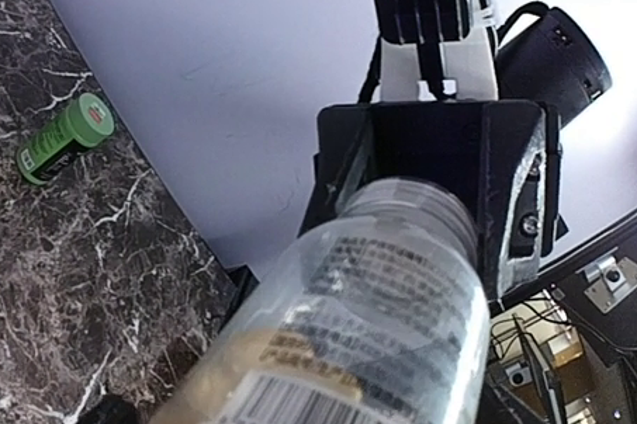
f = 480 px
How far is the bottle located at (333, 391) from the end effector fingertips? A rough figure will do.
4 cm
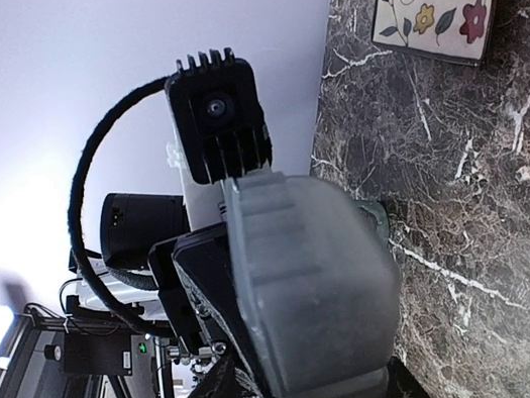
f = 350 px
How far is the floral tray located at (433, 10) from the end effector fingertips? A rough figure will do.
33 cm
